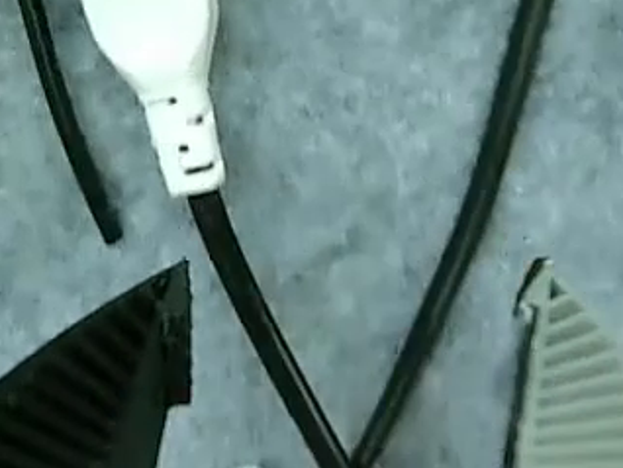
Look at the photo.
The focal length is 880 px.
Q1. The surface at (x=281, y=8) — depth (centimetres)? A rough figure will do. Leave out the unit.
A1. 14

Q2. quick q: the surface at (x=314, y=461) farther from cam than the white two-prong plug at (x=142, y=8)?
A2. Yep.

Q3. Please verify whether the lens is less than 9 centimeters from the surface at (x=281, y=367).
A3. Nope.

Q4. In this picture, how far from the camera is the surface at (x=271, y=271) (centimetres)? A rough figure will do. Leave out the unit.
A4. 16

Q5. Find the depth of the surface at (x=459, y=200). (Unit: centimetres) A rough figure will do. Leave out the unit.
A5. 15

